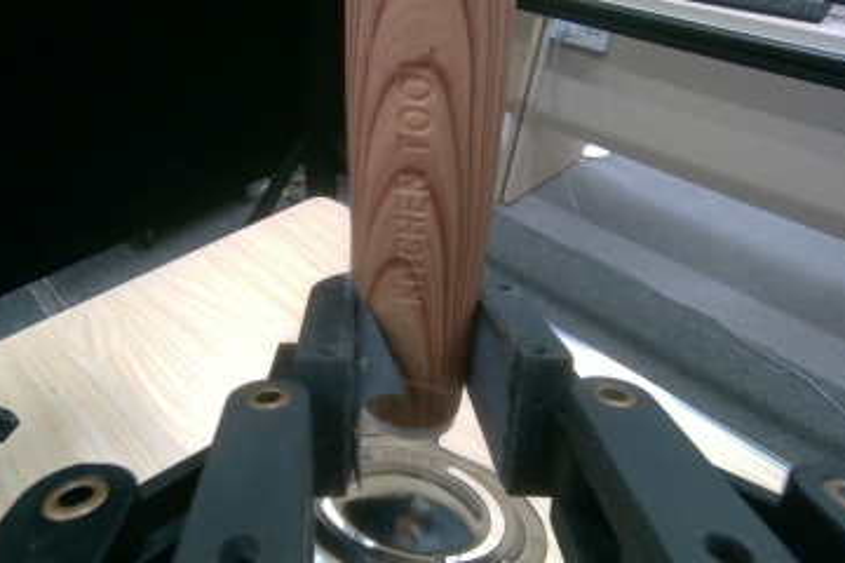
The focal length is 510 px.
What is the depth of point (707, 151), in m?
1.183
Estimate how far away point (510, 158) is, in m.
1.555
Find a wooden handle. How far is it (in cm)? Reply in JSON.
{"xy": [428, 45], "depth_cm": 7.2}
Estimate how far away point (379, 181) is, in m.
0.082
